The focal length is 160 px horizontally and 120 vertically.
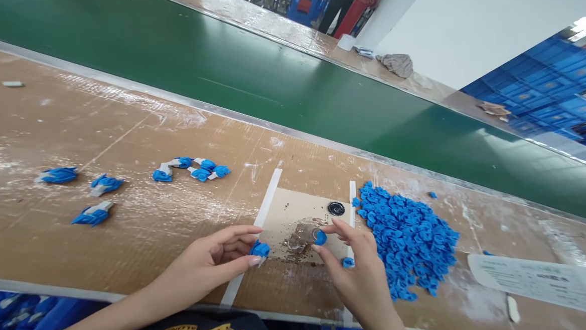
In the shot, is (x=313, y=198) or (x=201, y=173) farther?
(x=313, y=198)

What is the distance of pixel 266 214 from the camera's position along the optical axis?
0.276 m

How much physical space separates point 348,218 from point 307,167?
0.511ft

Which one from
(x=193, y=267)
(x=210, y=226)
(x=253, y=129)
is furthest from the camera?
(x=253, y=129)

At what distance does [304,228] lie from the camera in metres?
0.287

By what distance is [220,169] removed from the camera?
0.271m

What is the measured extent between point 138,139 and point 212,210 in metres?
0.216

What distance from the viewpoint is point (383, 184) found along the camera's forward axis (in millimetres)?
413

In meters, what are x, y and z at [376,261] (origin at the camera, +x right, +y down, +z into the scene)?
(0.099, 0.153, 0.199)

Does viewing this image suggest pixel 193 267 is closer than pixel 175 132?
Yes

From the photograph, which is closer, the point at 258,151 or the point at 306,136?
the point at 258,151

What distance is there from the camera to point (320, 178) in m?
0.354

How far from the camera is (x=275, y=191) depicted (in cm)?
30.2

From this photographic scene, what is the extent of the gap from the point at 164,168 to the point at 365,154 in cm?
45.6

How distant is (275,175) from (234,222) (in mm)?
131

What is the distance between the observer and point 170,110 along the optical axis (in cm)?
31.8

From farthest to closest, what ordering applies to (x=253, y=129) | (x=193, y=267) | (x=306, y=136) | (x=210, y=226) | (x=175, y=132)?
(x=306, y=136) → (x=253, y=129) → (x=175, y=132) → (x=210, y=226) → (x=193, y=267)

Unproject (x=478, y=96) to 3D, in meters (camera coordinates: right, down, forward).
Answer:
(1.471, -0.725, 1.362)

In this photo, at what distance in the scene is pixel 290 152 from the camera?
0.362m

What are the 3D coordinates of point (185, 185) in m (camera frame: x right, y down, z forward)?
(-0.181, 0.045, 0.259)

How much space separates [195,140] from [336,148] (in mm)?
329

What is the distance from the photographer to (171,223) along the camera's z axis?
227 mm

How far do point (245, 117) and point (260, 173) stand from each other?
19.3cm
